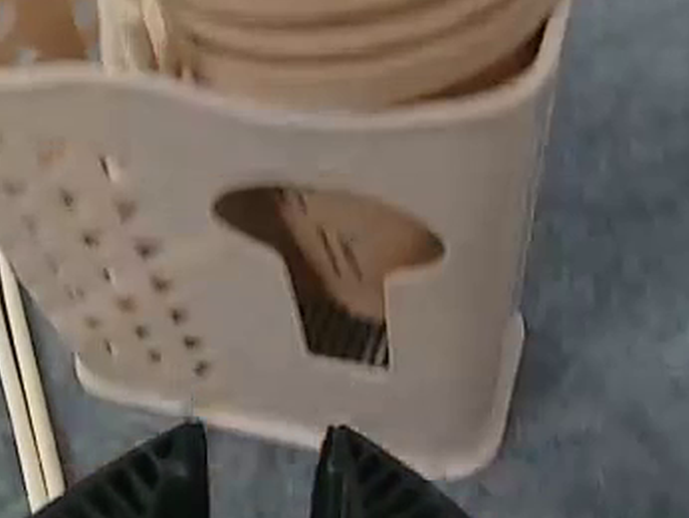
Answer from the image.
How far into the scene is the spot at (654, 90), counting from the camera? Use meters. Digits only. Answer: 0.317
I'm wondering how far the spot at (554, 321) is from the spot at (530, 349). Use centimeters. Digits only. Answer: 1.2
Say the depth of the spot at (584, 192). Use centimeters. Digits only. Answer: 29.9
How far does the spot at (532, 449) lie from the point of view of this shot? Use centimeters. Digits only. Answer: 25.9
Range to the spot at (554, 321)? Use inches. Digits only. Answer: 11.0
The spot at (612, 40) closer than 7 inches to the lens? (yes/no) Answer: No.
